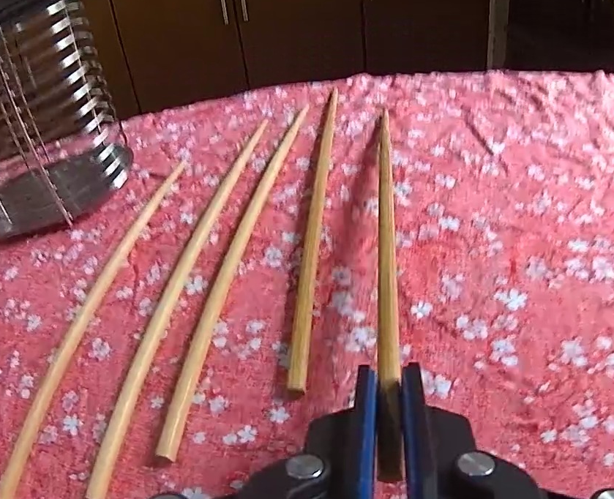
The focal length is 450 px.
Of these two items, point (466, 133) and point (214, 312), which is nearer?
point (214, 312)

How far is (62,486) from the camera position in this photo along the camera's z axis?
138 millimetres

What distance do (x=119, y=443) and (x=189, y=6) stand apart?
1.33m

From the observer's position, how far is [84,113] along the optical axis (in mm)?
241

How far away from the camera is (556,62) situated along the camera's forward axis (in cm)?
89.0

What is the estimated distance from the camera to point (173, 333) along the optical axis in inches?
7.38

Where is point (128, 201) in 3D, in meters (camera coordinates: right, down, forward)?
(-0.116, -0.031, 0.275)

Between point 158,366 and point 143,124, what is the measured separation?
0.841ft

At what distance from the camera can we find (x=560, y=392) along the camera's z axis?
0.14 m

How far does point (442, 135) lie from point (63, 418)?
26.8 cm

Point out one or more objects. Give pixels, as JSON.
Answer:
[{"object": "slatted metal utensil holder", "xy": [25, 121]}]

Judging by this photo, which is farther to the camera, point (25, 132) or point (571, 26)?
point (571, 26)

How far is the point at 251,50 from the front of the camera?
1.29 metres

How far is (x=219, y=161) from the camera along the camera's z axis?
0.955 ft

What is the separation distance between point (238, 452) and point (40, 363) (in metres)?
0.12

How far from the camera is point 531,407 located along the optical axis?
0.443 feet

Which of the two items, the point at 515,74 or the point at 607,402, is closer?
the point at 607,402

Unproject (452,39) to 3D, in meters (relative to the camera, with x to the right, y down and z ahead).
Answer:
(0.443, -0.685, 1.287)
